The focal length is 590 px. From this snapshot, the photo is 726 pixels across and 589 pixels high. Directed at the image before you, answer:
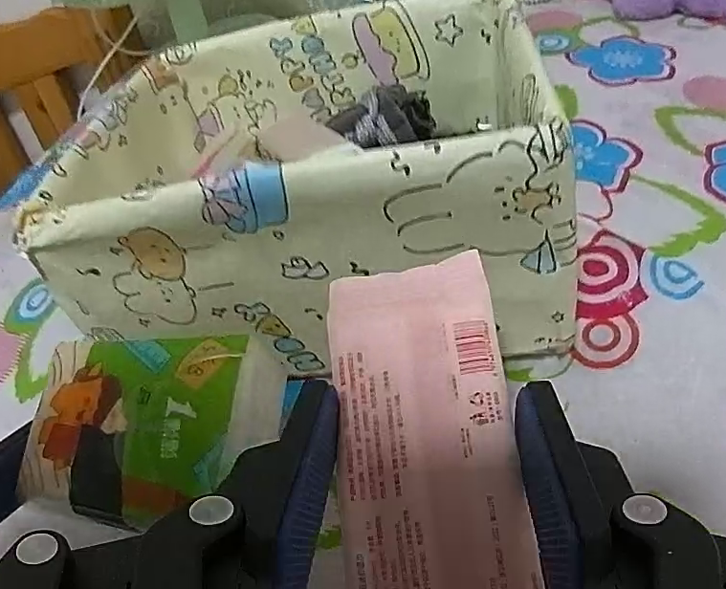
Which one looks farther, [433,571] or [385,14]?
[385,14]

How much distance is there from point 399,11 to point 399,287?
0.601 ft

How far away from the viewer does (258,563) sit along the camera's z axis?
0.248ft

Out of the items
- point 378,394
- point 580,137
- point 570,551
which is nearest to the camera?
point 570,551

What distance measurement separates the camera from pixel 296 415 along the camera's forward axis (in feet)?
0.36

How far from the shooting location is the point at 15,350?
0.30 m

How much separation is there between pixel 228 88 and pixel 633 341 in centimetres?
23.8

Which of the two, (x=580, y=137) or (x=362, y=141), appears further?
(x=580, y=137)

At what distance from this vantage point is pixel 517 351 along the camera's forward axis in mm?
207

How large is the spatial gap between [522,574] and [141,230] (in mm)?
147

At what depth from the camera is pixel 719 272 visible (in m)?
0.22

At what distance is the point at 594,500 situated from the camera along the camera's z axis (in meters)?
0.08

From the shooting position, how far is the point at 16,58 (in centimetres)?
68.2

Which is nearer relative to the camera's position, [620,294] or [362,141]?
[620,294]

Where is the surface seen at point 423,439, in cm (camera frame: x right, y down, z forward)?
(1.2, 3.0, 11.9)

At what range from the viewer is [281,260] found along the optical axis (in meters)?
0.19

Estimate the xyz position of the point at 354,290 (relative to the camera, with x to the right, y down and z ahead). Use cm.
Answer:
(-0.2, -0.1, 14.4)

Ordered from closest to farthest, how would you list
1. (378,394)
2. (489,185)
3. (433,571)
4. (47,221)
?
(433,571)
(378,394)
(489,185)
(47,221)

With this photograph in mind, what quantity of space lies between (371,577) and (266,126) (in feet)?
0.84

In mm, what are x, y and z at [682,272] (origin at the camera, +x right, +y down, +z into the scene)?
(136, -8, 226)

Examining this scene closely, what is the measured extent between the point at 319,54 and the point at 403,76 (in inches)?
1.75

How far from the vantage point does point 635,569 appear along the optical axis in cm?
6.9

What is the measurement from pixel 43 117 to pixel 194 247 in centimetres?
75.0
